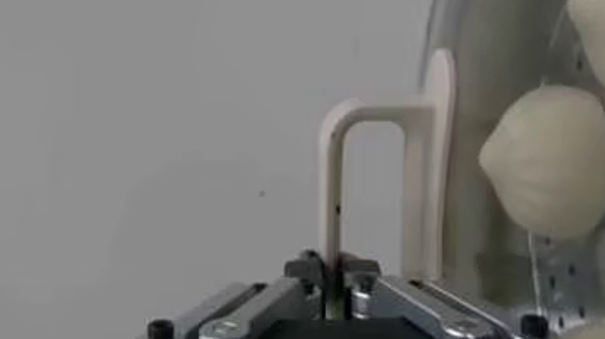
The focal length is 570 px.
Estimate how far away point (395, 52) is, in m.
0.512
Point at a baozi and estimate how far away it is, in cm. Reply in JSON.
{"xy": [547, 151], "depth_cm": 26.5}
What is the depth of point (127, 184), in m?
0.537
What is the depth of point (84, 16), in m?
0.505
